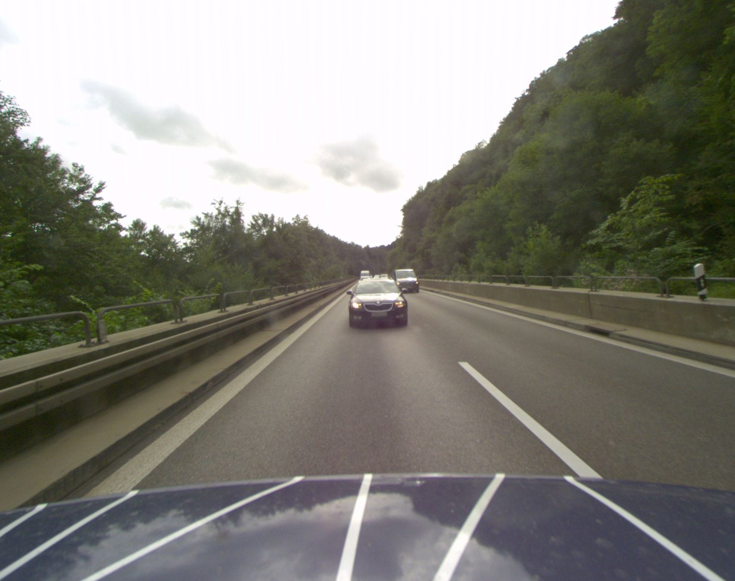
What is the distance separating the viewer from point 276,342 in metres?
9.57

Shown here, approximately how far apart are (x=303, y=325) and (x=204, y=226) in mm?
30898

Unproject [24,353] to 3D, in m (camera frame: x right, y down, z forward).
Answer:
(-7.42, 1.36, 8.53)

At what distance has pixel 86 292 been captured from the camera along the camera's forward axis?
47.7 ft

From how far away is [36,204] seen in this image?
1345cm

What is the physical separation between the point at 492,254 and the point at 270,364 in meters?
31.2

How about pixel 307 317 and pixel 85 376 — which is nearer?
pixel 85 376

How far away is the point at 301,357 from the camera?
826 centimetres

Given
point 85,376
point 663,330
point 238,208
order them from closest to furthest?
point 85,376 → point 663,330 → point 238,208

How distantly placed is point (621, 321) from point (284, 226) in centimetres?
3792

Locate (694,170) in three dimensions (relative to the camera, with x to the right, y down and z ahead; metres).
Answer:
(17.71, -6.50, 20.94)

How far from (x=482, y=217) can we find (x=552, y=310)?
1175 inches

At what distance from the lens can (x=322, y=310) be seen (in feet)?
61.2

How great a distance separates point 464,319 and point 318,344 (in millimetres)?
5895

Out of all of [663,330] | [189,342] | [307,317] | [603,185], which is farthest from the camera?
[603,185]

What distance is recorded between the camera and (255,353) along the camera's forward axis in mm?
8148

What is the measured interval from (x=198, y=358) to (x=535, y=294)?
11.3 m

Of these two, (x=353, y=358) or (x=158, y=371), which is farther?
(x=353, y=358)

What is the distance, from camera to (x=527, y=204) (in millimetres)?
26771

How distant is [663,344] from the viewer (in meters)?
7.52

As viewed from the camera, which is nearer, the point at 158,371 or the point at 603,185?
the point at 158,371

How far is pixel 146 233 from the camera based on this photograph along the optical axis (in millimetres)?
36758

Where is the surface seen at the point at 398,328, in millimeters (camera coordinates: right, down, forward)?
(937, 1154, 11836)
